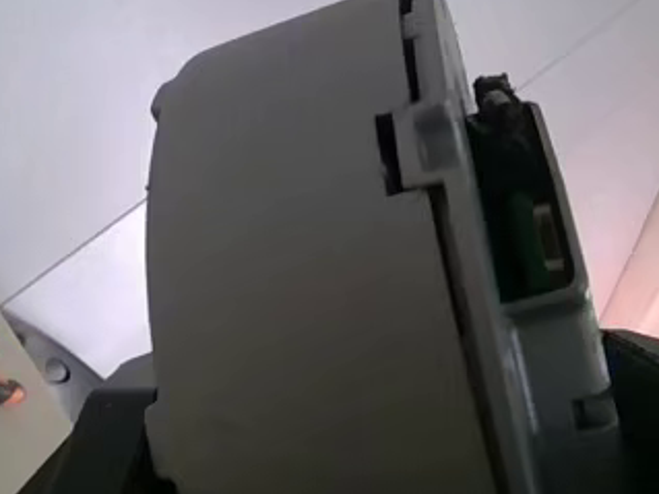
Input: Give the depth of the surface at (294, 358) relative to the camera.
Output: The estimated depth of the surface at (294, 358) from the camera is 7.2 cm.
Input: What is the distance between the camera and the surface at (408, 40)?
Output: Looking through the camera, the surface at (408, 40) is about 8.7 cm away.
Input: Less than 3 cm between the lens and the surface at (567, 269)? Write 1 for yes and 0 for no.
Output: 0
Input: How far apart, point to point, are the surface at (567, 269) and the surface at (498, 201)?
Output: Going straight from the surface at (567, 269) to the surface at (498, 201) covers 1.0 cm.
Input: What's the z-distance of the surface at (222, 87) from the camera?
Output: The distance between the camera and the surface at (222, 87) comes out to 8.9 cm.
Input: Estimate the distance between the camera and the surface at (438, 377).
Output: In this image, the depth of the surface at (438, 377) is roughly 6.9 cm.
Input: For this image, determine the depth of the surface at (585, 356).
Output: The scene depth at the surface at (585, 356) is 7.5 cm.
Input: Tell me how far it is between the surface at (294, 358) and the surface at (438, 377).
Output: distance from the surface at (294, 358) to the surface at (438, 377) is roughly 1.3 cm
